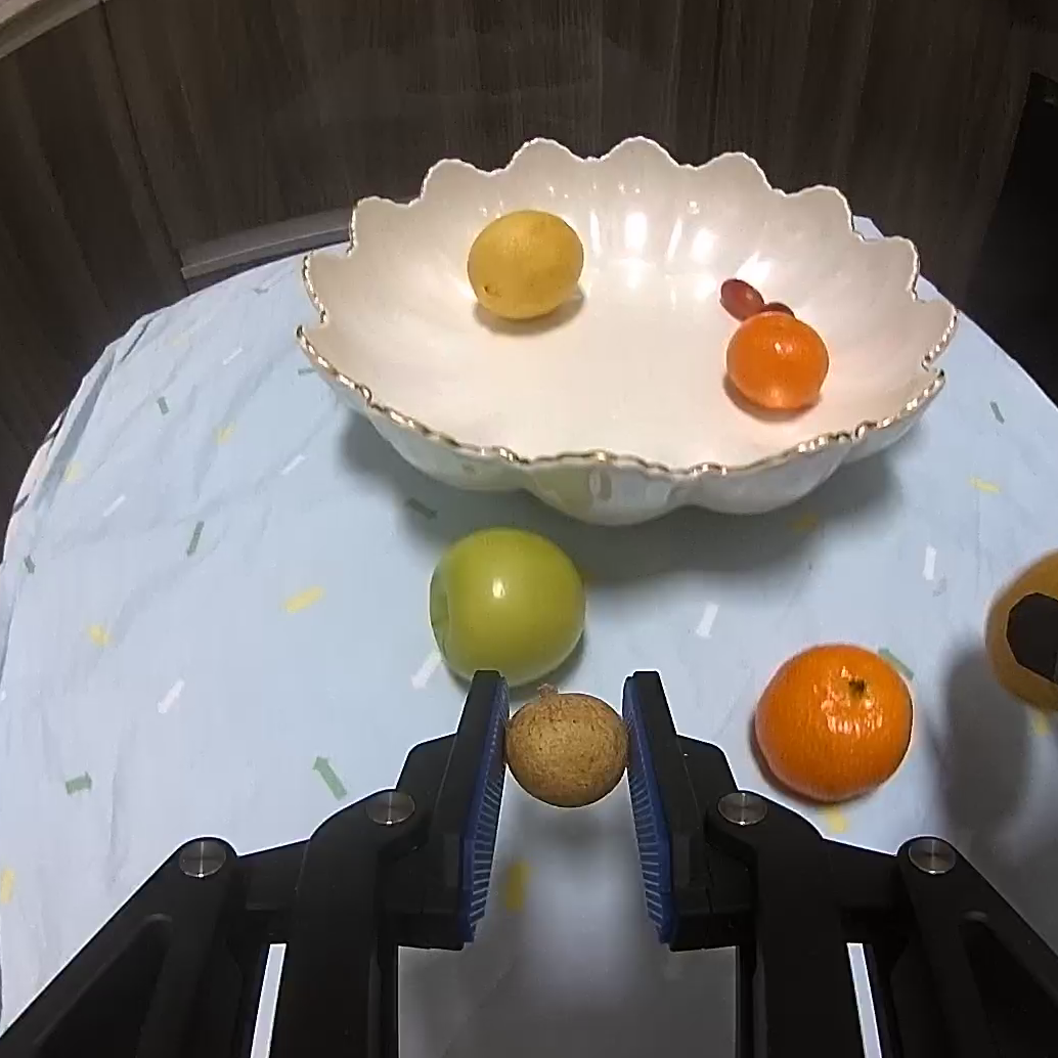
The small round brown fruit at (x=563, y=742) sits 0.103 meters from the camera.
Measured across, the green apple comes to 0.045 meters.
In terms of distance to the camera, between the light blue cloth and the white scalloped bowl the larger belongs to the white scalloped bowl.
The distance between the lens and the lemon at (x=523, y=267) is 0.274 meters.
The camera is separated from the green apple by 0.172 meters.
